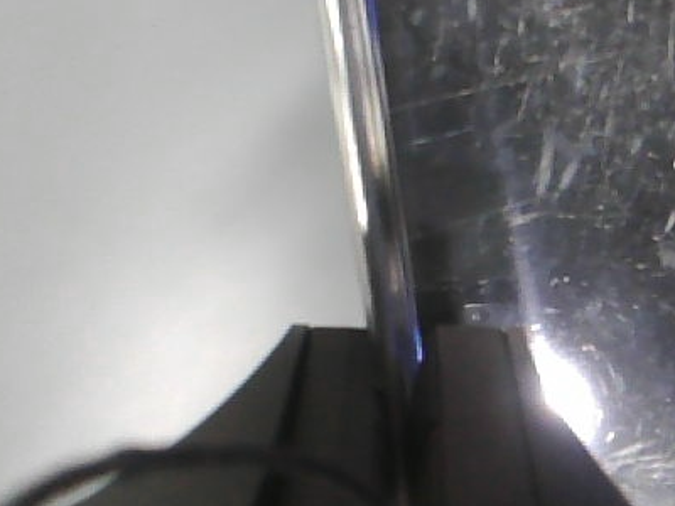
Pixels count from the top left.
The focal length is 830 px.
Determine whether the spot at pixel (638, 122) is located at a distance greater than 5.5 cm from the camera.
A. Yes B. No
A
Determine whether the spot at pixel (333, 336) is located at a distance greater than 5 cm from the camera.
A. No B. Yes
B
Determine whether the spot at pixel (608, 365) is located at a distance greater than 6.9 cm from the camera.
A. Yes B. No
A
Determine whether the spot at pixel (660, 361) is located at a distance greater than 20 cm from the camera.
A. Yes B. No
B
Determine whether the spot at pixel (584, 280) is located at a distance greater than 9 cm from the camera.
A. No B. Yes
B
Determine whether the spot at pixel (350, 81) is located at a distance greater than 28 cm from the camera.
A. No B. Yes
A
